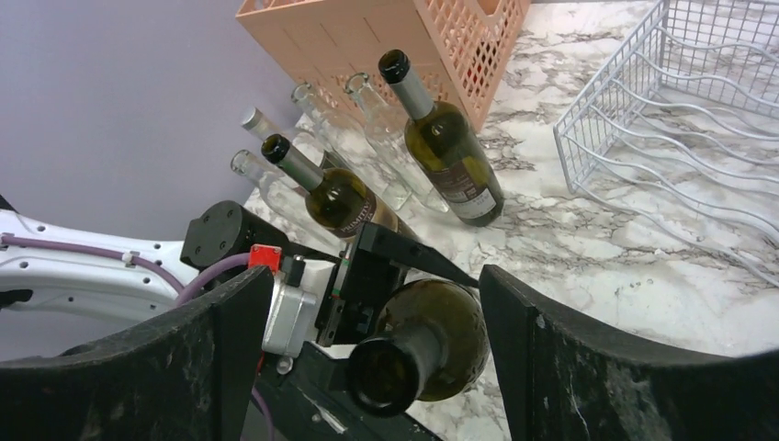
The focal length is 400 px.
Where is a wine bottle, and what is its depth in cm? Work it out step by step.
Pixel: (344, 206)
Edges: (314, 219), (356, 176)
Size in pixels = sqrt((356 - 314)^2 + (219 - 176)^2) = 60 px
Physical size ≈ 7.1 cm
Depth = focal length * physical size / size in pixels = 400 * 7.1 / 60 = 47.3 cm
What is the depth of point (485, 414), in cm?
46.6
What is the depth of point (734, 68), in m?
0.504
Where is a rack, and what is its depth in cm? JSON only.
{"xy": [666, 129], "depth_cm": 50.9}
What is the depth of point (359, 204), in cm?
46.4
